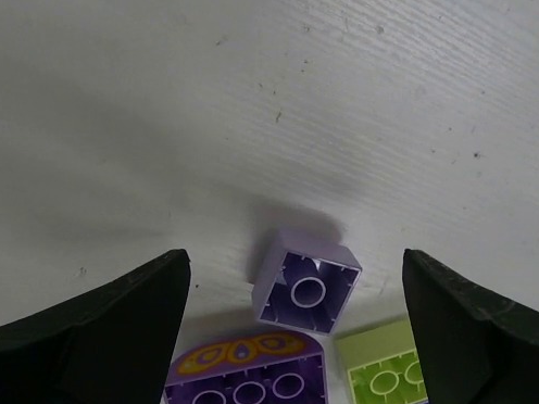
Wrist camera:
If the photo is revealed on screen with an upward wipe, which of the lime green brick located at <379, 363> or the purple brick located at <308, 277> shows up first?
the lime green brick
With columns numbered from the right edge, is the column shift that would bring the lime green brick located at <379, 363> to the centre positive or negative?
positive
